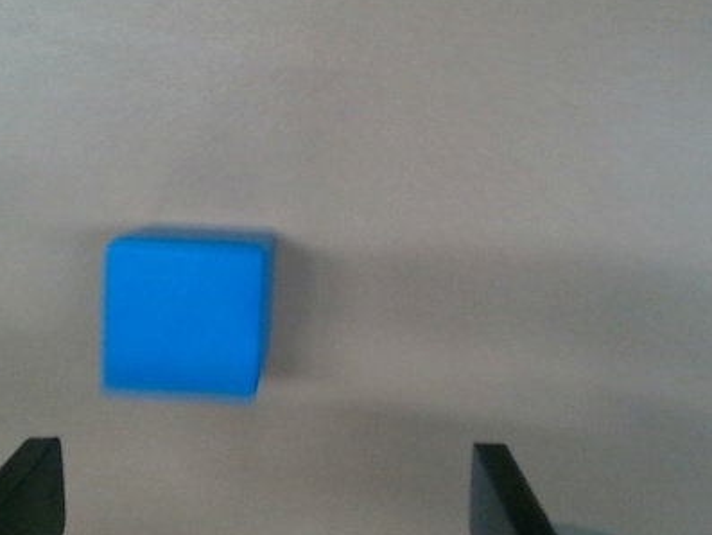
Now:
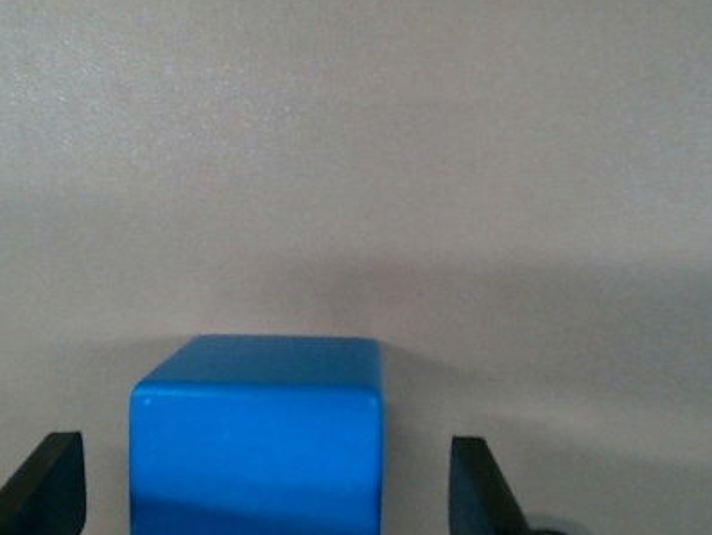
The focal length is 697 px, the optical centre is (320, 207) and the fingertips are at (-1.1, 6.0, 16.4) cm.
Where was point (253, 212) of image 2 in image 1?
[191, 140]
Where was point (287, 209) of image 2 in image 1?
[216, 138]
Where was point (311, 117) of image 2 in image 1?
[234, 75]
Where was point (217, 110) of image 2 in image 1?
[167, 67]
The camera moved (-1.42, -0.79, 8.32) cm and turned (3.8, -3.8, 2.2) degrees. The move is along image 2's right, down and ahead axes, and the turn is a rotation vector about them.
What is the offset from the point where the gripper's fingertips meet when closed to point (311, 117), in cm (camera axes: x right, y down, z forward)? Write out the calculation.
Match in image 1: (234, 75)
Lens distortion: small
Without the rotation = (234, 75) rotated by (-3.8, 3.8, -2.2) degrees = (277, 125)
Shift in x = 277 - 311 = -34 px
Pixels from centre = 277 - 320 = -43 px
Depth = (focal length * move right - pixels from centre * move ahead) / shift = (697 * (-1.42) - (-43) * 8.32) / (-34) = (-989.74 - (-357.76)) / (-34) = -631.98 / (-34) = 18.6 cm
Right of the camera = (x - centre x) * depth / focal length = (311 - 320) * 18.6 / 697 = -0.2 cm
Down from the camera = (y - centre y) * depth / focal length = (117 - 207) * 18.6 / 697 = -2.4 cm
Offset = (right, down, depth) - fingertips = (-0.2, -2.4, 18.6) - (-1.1, 6.0, 16.4) = (0.9, -8.4, 2.2) cm
Is that point where the fingertips would close? no
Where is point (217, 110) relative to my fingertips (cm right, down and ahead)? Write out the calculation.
Match in image 1: (167, 67)
Lens distortion: small, but the shift is too small to rely on once the turn is undone
Depth by eye: about 18.6 cm
Right of the camera = (x - centre x) * depth / focal length = (217 - 320) * 18.6 / 697 = -2.7 cm
Down from the camera = (y - centre y) * depth / focal length = (110 - 207) * 18.6 / 697 = -2.6 cm
Offset = (right, down, depth) - fingertips = (-2.7, -2.6, 18.6) - (-1.1, 6.0, 16.4) = (-1.6, -8.6, 2.2) cm
Is that point where the fingertips would close? no
